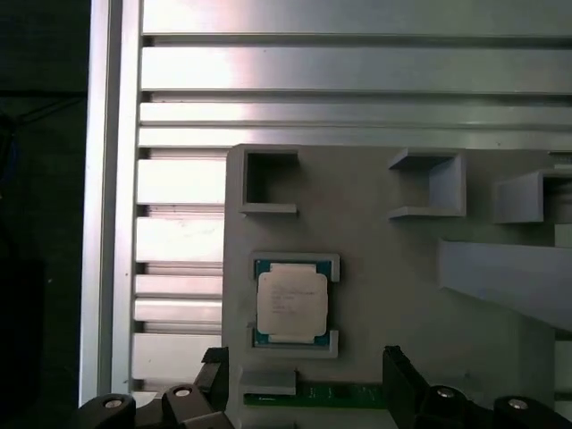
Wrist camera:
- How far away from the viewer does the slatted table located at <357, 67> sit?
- ~24.5 cm
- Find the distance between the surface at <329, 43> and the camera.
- ~24.8 cm
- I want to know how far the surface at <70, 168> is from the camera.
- ~110.9 cm
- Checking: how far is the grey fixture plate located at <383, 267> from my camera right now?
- ~23.3 cm
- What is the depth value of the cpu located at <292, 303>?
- ~21.8 cm
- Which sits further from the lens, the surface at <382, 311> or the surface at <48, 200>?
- the surface at <48, 200>
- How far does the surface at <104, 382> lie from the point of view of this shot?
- ~24.1 cm
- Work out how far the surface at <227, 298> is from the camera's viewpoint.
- ~23.5 cm
